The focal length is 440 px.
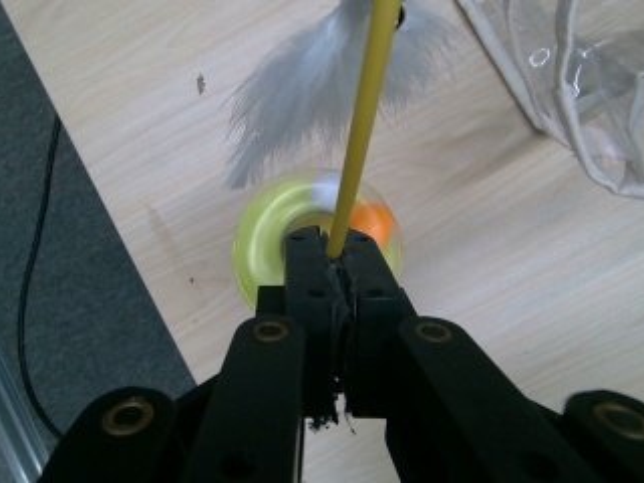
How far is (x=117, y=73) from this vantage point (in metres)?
0.33

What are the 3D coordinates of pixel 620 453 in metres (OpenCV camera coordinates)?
(0.035, 0.025, 0.054)

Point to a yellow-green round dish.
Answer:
[268, 230]

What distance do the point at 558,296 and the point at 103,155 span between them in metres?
0.37

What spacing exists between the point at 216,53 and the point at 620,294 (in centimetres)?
35.6

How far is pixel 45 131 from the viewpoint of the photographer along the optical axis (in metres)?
0.97

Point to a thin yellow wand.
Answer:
(365, 121)

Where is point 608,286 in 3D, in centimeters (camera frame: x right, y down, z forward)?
(21.2, 3.4, 34.0)

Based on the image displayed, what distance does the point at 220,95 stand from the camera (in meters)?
0.34

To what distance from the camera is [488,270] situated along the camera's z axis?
338mm

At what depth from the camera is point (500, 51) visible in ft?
1.10

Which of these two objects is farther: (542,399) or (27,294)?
(27,294)

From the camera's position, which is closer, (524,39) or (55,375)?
(524,39)

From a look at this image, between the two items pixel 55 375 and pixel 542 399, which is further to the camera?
pixel 55 375

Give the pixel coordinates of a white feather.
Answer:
(314, 85)

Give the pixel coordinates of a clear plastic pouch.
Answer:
[604,99]

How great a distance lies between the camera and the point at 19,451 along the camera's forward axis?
38.93 inches

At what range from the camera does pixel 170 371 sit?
3.266 feet

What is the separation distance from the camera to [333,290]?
9.4cm

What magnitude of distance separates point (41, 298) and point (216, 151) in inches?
35.19

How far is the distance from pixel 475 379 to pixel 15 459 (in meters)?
1.30
